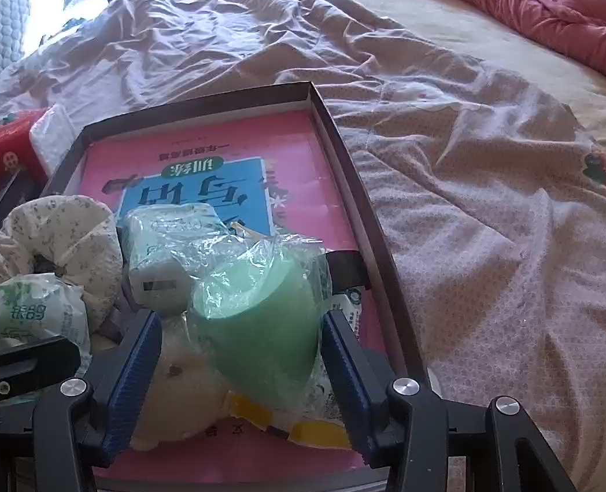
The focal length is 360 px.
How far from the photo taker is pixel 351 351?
97 millimetres

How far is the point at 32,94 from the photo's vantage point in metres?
0.462

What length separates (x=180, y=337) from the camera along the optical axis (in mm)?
133

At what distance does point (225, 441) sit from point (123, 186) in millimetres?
214

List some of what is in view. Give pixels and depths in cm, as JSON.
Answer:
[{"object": "bagged green cup", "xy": [268, 321], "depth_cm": 10.3}]

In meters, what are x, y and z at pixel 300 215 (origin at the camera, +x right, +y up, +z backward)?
(-0.001, 0.019, -0.229)

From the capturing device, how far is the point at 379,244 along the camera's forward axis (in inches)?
7.08

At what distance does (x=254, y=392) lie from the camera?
113 millimetres

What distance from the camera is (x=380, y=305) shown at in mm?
178

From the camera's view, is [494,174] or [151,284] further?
[494,174]

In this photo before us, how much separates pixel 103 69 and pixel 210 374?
548mm

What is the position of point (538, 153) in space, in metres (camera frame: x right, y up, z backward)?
(0.195, 0.069, -0.237)

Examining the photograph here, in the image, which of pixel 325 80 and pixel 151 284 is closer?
pixel 151 284

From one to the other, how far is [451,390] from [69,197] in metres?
0.217

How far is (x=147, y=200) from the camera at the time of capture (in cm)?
24.8

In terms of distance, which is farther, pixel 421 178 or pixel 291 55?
pixel 291 55

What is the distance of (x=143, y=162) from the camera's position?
0.278 meters

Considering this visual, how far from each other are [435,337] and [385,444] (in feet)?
0.369
